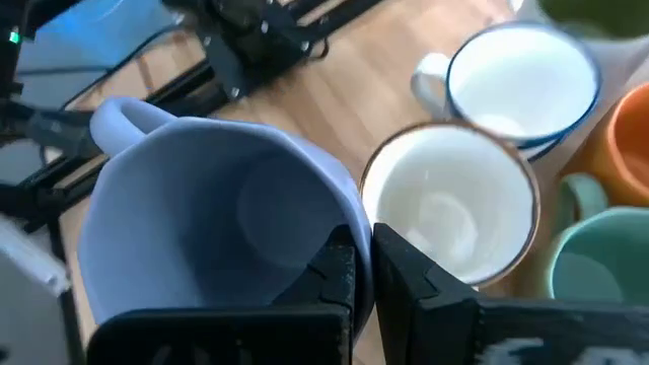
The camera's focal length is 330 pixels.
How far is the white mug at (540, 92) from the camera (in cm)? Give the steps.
Actual size ≈ 8.3 cm
Endpoints: (454, 55), (588, 114)
Apparent size = sqrt((588 - 454)^2 + (114 - 55)^2) = 146 px
Distance = focal length * actual size / apparent size = 330 * 8.3 / 146 = 18.8 cm
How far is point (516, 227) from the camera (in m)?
0.164
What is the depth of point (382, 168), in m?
0.193
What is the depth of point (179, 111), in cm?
43.7
